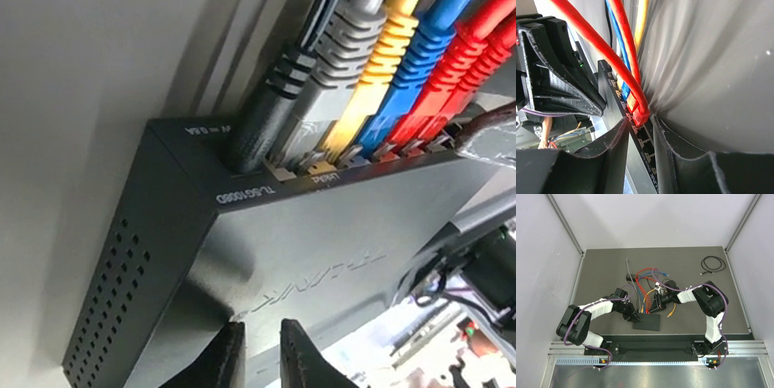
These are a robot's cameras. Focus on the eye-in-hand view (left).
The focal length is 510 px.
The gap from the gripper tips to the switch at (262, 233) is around 0.047m.
